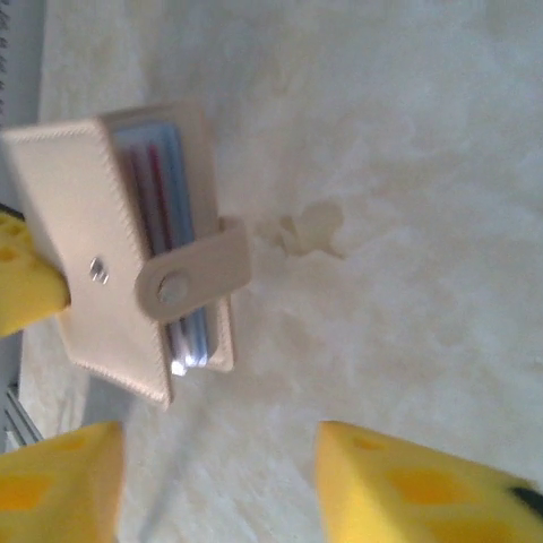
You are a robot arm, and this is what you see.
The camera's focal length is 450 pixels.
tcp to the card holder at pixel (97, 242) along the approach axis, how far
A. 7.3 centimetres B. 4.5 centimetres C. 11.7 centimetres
A
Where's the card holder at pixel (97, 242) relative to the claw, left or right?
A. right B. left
B
